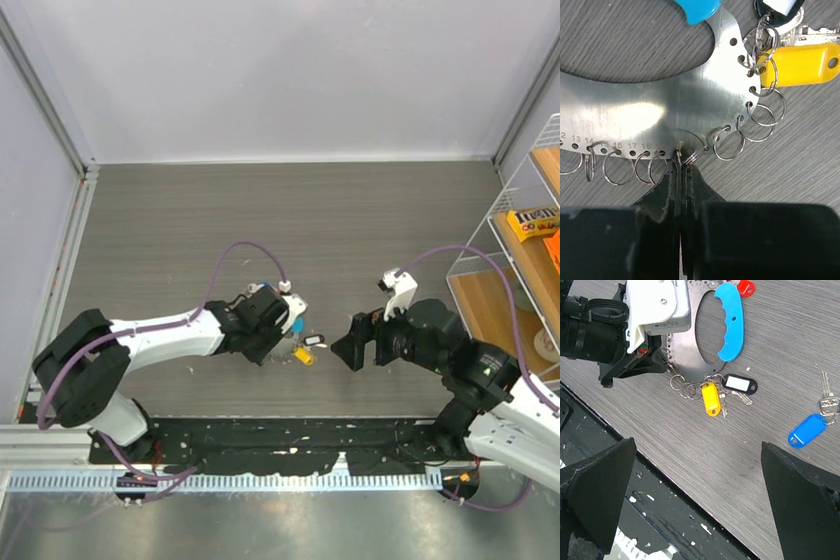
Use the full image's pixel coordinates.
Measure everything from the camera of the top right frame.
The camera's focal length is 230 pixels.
Straight-line distance, the yellow-tagged key located at (800, 63) to pixel (723, 214)? Answer in a sentence. -> The distance separating the yellow-tagged key located at (800, 63) and pixel (723, 214) is roughly 0.117 meters.
How far would I have to move to get from pixel (603, 187) to pixel (786, 18) in a straight line? Tell me briefly. -> The straight-line distance between pixel (603, 187) and pixel (786, 18) is 0.157 meters.
Estimate the distance between the camera and pixel (703, 71). Tell me briefly. -> Pixel (703, 71) has a depth from the camera of 0.129 meters.
need distance pixel (649, 63) to pixel (780, 148)
Tell me briefly. -> Pixel (649, 63) and pixel (780, 148) sit about 0.099 meters from each other.
In three-dimensional space, how far apart are pixel (703, 71) and pixel (745, 243)? Answer in a sentence. -> The real-world distance between pixel (703, 71) and pixel (745, 243) is approximately 0.111 meters.
From the camera, how far is the yellow-tagged key located at (800, 63)? Answer in a sentence. -> The range from the camera to the yellow-tagged key located at (800, 63) is 0.126 meters.
For this photo, is pixel (786, 18) or pixel (723, 214) closer to the camera? Answer in a sentence. -> In the depth comparison of pixel (786, 18) and pixel (723, 214), the closer one is pixel (723, 214).
